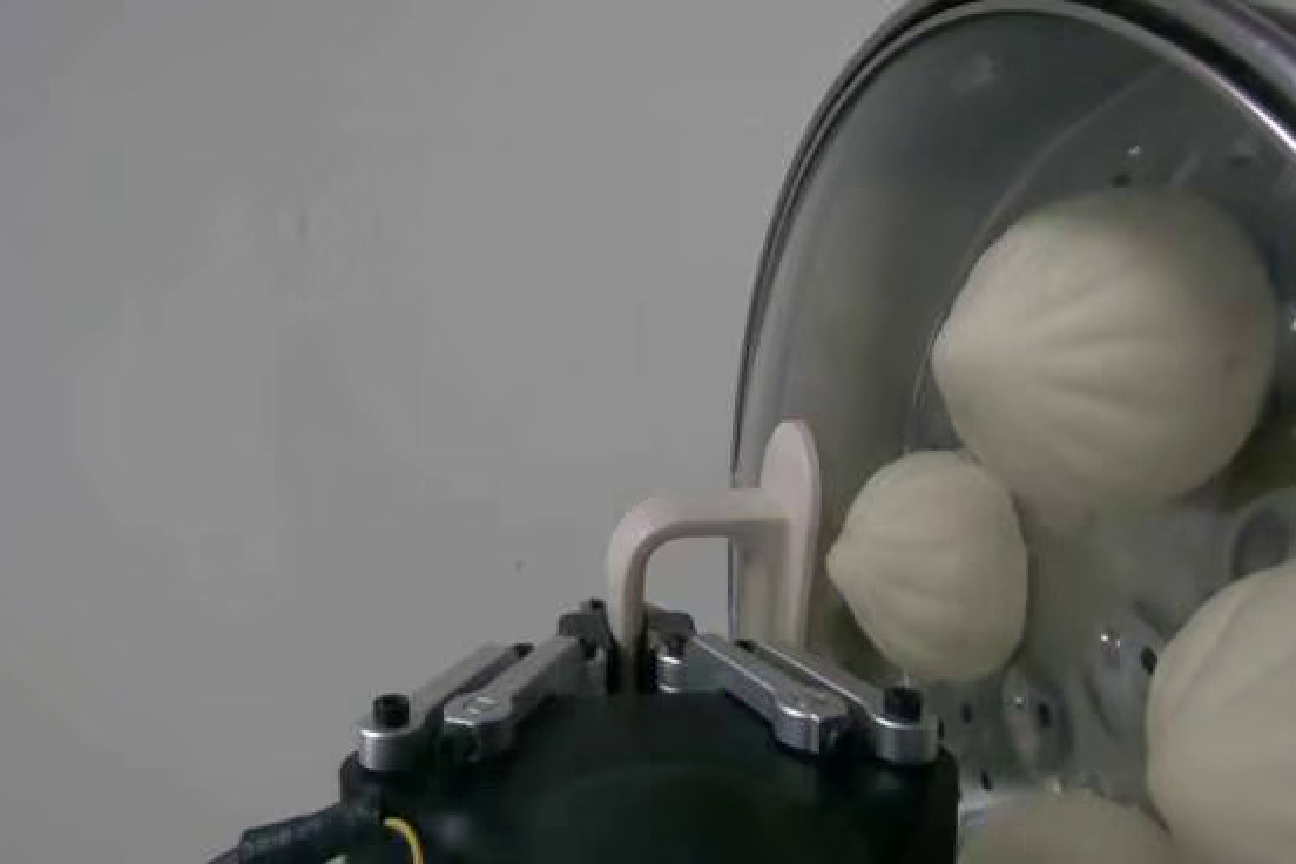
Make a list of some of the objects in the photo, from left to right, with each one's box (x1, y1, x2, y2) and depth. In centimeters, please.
1. white steamed bun: [826, 451, 1028, 681], 24.2 cm
2. white steamed bun: [932, 190, 1275, 514], 16.6 cm

